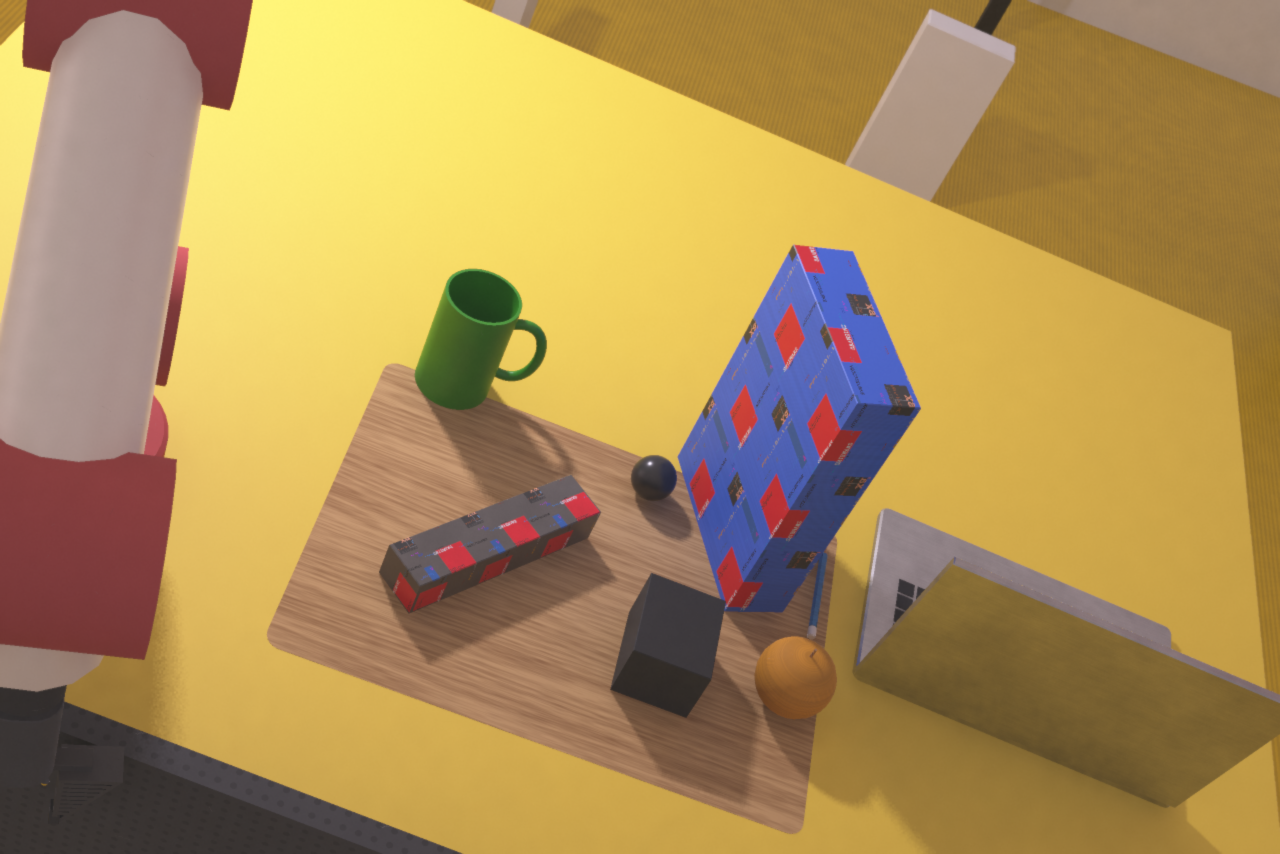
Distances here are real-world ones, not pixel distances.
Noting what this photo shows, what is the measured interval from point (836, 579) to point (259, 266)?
62.0 centimetres

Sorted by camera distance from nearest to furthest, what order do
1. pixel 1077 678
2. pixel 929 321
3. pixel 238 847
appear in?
pixel 238 847, pixel 1077 678, pixel 929 321

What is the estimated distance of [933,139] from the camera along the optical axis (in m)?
3.583

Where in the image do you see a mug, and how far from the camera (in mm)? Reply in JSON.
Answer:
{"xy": [473, 344], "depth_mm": 1468}

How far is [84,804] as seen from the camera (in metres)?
1.001

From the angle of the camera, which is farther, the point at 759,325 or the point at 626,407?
the point at 626,407

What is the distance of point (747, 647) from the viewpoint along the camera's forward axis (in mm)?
1457

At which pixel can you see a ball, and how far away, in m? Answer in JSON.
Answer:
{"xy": [653, 477], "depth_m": 1.505}

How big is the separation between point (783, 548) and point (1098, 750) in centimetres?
33.6

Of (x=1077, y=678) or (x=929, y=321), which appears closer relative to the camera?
(x=1077, y=678)

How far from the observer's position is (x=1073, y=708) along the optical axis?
1.420 m

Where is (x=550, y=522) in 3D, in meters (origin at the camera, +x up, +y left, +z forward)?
(-0.082, 0.077, 1.423)

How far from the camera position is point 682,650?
1352 millimetres

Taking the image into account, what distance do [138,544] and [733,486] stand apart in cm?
73.5

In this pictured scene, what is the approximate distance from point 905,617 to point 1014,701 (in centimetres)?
13.8

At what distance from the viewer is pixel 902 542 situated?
1.597m

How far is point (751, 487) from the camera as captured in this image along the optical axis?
144.0 centimetres

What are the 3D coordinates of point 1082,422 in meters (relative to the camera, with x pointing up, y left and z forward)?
(0.005, -0.493, 1.844)

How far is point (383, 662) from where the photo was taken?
131.7cm
